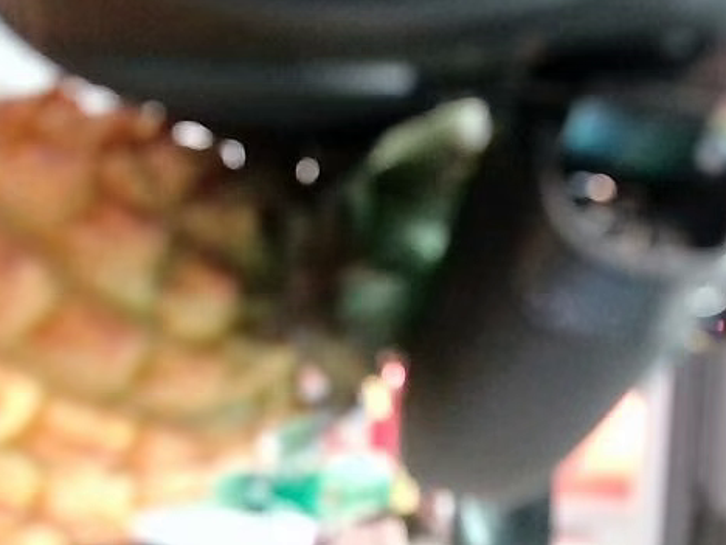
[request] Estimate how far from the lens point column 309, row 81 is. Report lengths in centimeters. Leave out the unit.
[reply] 6.2
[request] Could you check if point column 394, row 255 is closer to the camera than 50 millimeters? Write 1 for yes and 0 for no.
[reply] 0
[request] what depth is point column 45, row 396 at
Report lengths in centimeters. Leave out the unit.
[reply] 7.7
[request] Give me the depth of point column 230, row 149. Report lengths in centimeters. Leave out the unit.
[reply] 8.8
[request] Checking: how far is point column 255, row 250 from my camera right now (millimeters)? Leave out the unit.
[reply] 87
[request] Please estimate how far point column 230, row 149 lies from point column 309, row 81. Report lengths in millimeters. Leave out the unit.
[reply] 32
